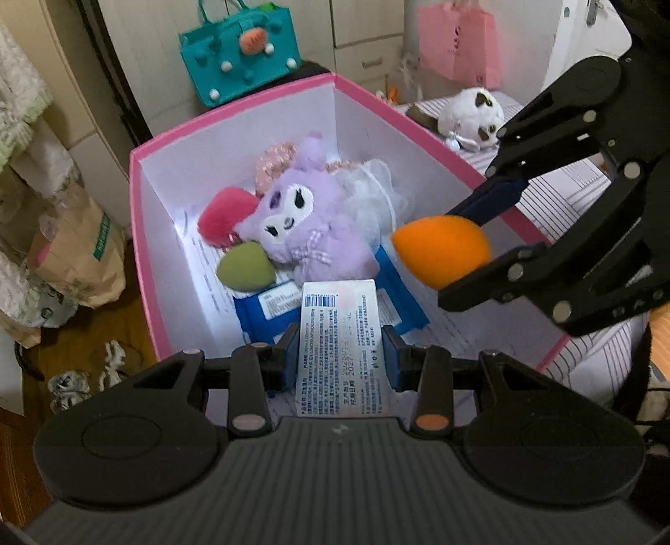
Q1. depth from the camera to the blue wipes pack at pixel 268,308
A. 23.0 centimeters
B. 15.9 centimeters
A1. A. 23.0 centimeters

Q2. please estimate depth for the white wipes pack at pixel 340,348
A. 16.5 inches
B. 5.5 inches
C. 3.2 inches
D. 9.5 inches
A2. B. 5.5 inches

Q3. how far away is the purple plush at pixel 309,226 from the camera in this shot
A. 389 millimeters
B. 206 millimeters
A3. B. 206 millimeters

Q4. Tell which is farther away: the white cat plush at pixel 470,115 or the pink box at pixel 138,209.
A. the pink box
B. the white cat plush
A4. B. the white cat plush

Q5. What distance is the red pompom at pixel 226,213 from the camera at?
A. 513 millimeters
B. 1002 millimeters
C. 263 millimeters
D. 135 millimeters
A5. C. 263 millimeters

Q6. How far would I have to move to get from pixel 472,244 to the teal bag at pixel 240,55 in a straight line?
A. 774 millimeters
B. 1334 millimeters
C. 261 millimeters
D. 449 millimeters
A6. A. 774 millimeters

